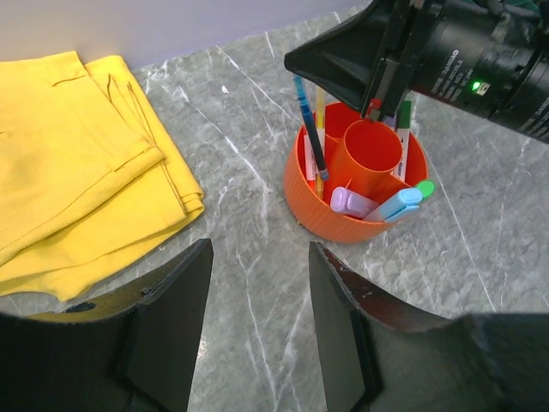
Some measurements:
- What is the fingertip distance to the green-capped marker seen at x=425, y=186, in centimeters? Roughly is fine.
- 22 centimeters.
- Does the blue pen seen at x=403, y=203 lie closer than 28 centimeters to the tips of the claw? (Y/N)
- Y.
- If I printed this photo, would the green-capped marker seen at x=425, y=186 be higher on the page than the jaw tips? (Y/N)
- Y.
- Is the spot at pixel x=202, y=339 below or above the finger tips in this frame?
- Below.
